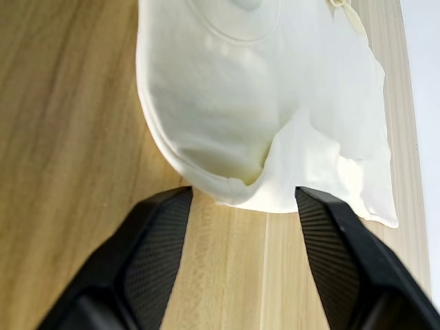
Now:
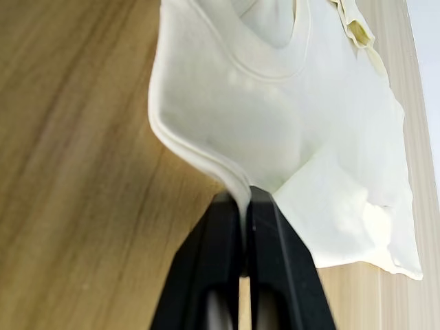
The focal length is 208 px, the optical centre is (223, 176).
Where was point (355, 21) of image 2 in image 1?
out of view
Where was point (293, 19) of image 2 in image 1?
out of view
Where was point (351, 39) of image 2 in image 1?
[327, 0]
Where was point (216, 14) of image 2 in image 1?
out of view
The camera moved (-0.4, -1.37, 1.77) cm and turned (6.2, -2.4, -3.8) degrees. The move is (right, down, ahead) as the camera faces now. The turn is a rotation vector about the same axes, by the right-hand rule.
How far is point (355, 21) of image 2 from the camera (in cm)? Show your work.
Same point in image 1: out of view, so can't triangulate
Depth by eye ≈ 26.6 cm
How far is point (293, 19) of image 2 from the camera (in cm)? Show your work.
Same point in image 1: out of view, so can't triangulate
Depth by eye ≈ 17.7 cm
